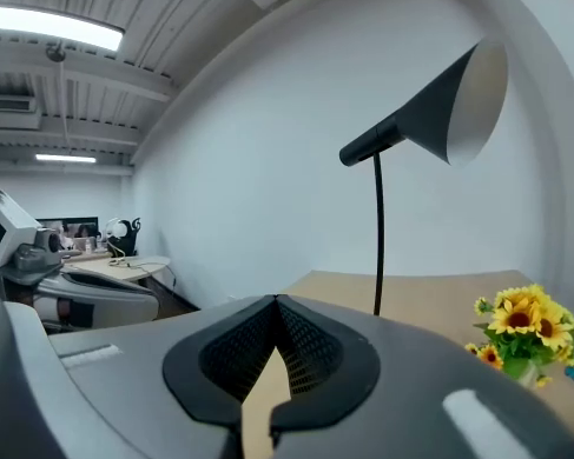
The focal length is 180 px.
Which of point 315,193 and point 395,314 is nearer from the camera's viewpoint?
point 395,314

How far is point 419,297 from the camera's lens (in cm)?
52.1

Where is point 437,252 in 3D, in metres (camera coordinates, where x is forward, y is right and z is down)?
(0.631, 0.630, 0.109)

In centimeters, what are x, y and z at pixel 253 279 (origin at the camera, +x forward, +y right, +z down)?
(126.8, -23.6, 36.7)

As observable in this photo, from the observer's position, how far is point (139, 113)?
208.1 cm

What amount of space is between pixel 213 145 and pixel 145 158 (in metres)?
2.29

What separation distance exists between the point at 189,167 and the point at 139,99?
5.813 feet

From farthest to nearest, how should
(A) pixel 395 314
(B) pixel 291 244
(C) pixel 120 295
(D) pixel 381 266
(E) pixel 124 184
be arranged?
(E) pixel 124 184 → (B) pixel 291 244 → (A) pixel 395 314 → (D) pixel 381 266 → (C) pixel 120 295

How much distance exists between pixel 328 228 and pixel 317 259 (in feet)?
0.59

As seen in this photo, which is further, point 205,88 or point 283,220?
point 205,88

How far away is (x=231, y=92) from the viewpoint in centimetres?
115.9

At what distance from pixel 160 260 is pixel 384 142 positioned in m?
1.74

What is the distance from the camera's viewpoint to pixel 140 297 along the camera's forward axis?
4.60 inches

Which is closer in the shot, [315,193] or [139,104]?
[315,193]

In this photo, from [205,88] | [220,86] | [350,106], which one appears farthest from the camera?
[205,88]

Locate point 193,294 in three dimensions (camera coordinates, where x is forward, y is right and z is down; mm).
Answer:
(1887, -1071, 785)

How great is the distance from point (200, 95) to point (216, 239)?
1467mm

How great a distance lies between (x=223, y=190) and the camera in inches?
52.53

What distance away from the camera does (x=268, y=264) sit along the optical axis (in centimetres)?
117.2

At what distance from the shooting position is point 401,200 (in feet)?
2.27

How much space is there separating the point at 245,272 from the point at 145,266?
0.81 m

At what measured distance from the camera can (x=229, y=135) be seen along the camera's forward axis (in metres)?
1.23

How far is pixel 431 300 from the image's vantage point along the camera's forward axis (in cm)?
47.7
